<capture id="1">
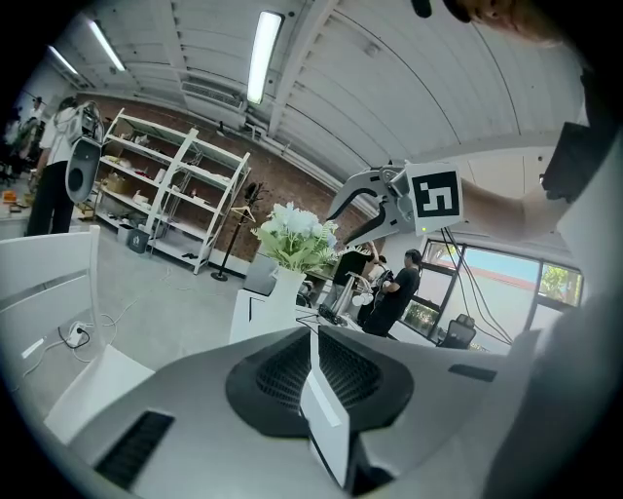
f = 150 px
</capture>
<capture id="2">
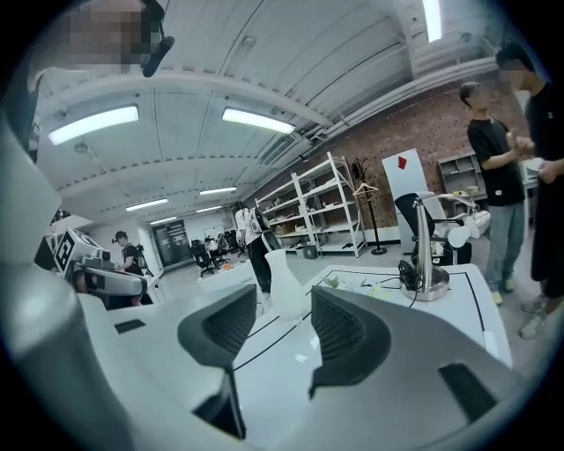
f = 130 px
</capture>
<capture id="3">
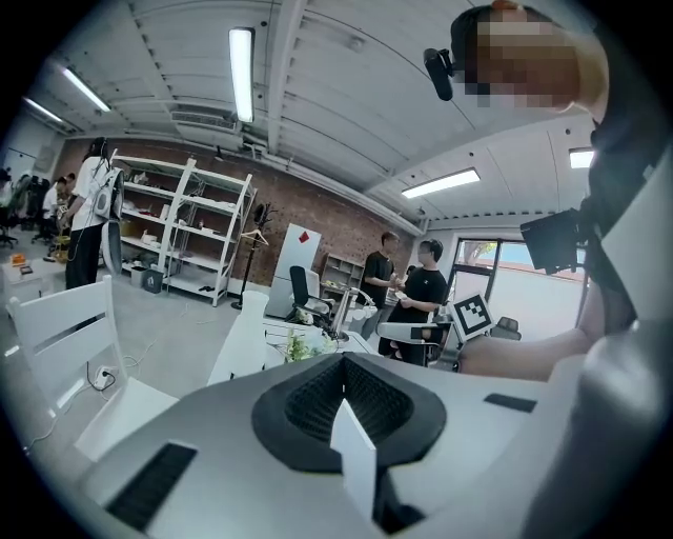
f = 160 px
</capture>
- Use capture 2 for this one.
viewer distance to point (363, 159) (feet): 7.5
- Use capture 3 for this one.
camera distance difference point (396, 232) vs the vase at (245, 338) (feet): 11.4
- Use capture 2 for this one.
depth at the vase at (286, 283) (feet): 1.1
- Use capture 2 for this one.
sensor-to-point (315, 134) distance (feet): 8.1
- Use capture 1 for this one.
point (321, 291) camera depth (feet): 10.1
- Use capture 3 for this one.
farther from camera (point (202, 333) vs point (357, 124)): point (357, 124)
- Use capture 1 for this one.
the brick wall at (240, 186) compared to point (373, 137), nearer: point (373, 137)
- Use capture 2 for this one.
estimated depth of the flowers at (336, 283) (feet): 1.1
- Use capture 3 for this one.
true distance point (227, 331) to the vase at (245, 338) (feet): 5.9
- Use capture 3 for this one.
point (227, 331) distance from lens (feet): 5.3
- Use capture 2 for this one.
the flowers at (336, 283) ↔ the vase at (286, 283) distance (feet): 0.4
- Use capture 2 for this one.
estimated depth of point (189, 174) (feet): 9.7
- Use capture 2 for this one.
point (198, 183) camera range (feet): 12.0
